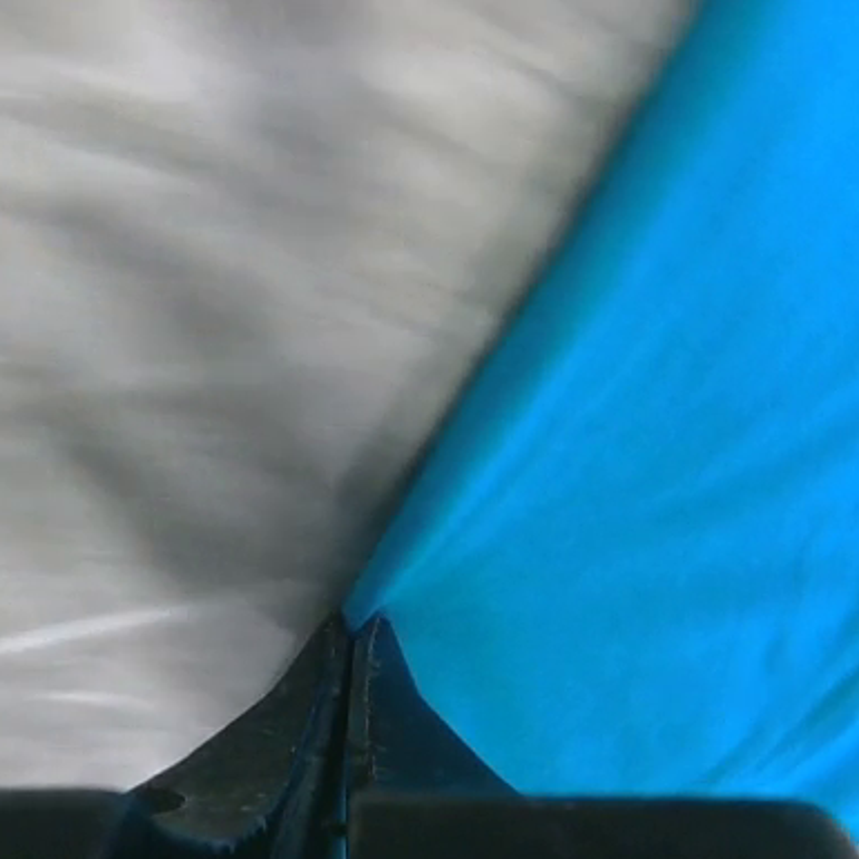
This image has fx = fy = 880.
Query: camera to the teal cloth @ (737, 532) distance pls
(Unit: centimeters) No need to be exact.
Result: 17 cm
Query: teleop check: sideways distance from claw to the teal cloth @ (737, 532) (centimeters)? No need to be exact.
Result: 7 cm right
